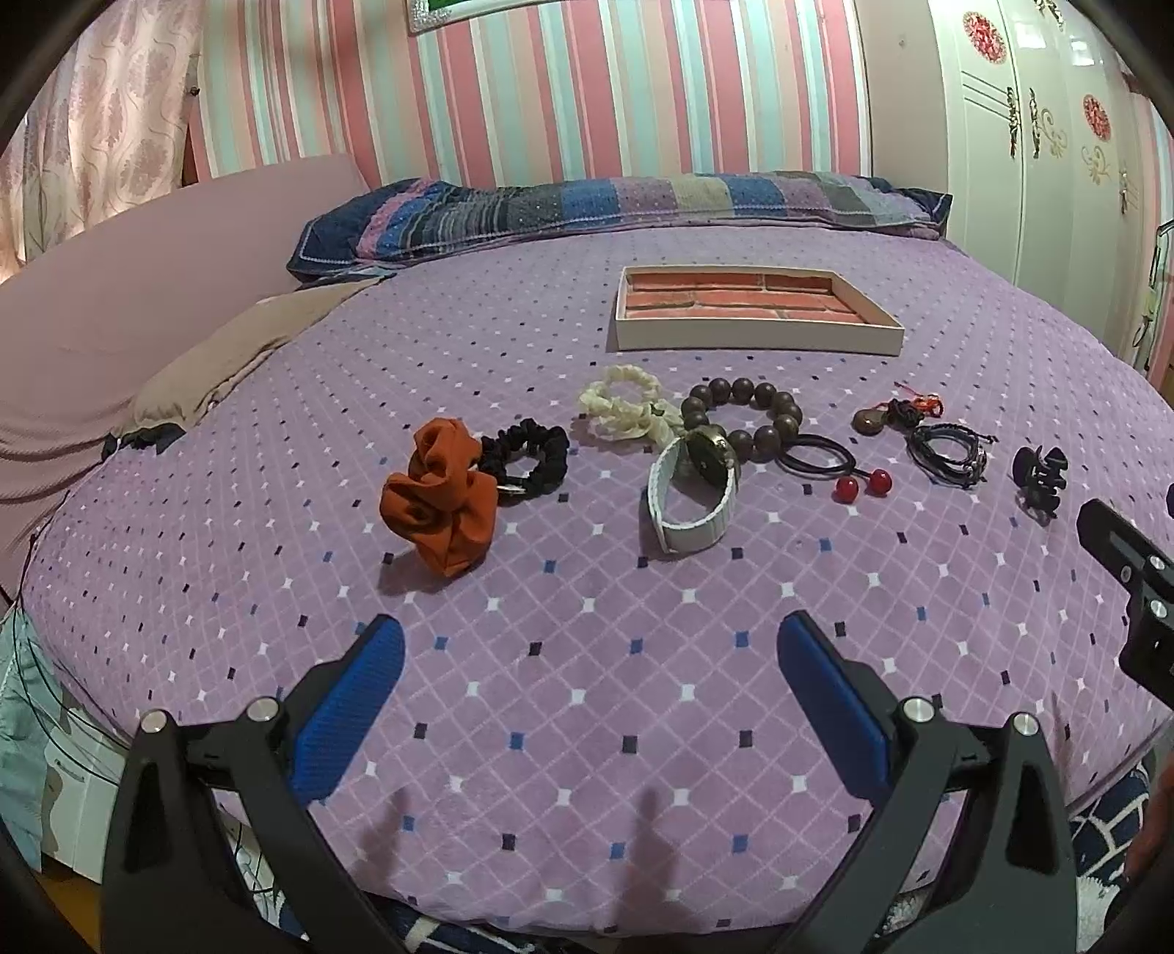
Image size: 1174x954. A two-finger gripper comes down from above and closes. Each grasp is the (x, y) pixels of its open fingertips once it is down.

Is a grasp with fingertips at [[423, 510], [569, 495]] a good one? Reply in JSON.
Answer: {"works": false, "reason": "finger_hits_object"}

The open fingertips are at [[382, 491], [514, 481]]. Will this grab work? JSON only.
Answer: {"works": true}

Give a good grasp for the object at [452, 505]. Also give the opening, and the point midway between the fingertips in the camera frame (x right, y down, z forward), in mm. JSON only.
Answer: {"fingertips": [[393, 470], [517, 457]], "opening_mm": 82, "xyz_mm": [-81, -10, 261]}

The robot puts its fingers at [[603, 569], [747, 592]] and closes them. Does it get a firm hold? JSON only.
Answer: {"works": false, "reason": "misses"}

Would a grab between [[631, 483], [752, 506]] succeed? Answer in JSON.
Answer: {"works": true}

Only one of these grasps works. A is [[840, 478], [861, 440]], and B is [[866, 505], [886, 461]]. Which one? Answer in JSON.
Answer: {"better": "B", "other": "misses"}

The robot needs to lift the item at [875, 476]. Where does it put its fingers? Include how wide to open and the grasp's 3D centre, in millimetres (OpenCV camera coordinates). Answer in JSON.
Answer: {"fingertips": [[863, 500], [894, 467]], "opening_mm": 47, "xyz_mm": [192, 1, 253]}

